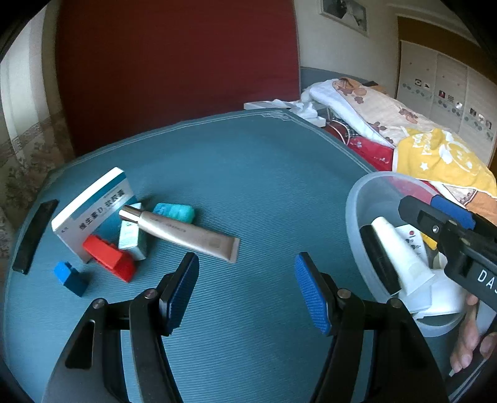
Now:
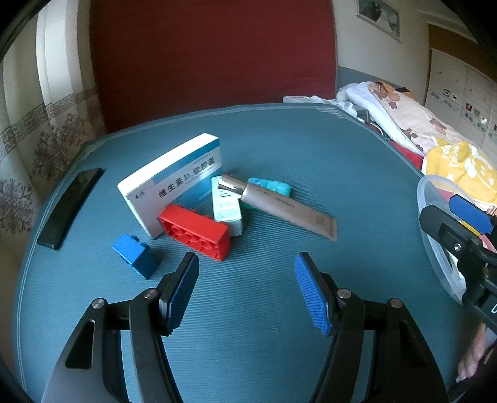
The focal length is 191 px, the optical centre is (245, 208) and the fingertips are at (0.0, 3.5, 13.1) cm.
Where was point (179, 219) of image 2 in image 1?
[92, 248]
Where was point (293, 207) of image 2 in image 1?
[185, 231]
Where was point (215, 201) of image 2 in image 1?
[122, 230]
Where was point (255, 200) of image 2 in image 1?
[148, 227]
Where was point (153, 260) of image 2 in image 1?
[83, 282]
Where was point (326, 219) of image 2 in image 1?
[224, 240]
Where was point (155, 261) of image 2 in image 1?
[84, 282]
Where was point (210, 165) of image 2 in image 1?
[121, 196]
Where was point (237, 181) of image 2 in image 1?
[134, 210]
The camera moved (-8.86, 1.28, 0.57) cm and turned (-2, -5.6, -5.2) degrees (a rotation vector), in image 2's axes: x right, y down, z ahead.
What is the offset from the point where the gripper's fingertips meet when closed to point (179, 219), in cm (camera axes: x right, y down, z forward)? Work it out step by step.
Same point in image 1: (92, 248)
Lens distortion: too large to triangulate
Depth by eye ~ 16.0 cm
Right of the camera ~ -5.8 cm
Down from the camera ~ 1.0 cm
From the fingertips = (right, down, depth) - fingertips = (-5.8, 1.0, 16.0) - (0.0, 3.5, 13.1) = (-5.8, -2.5, 2.9) cm
Between the fingers? no
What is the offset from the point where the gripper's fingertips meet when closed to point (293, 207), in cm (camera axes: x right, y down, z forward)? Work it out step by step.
Same point in image 1: (185, 231)
Lens distortion: small
Corrected for the turn = (185, 231) rotated by (2, 5.6, 5.2) degrees = (204, 219)
Shift in x = 204 - 293 = -89 px
Pixels from centre = 204 - 245 = -41 px
Depth = (focal length * move right - pixels from centre * move ahead) / shift = (191 * (-8.86) - (-41) * 0.57) / (-89) = (-1692.26 - (-23.37)) / (-89) = -1668.89 / (-89) = 18.8 cm
Right of the camera ~ 4.9 cm
Down from the camera ~ -0.1 cm
From the fingertips = (right, down, depth) - fingertips = (4.9, -0.1, 18.8) - (0.0, 3.5, 13.1) = (4.9, -3.6, 5.7) cm
Between the fingers? no
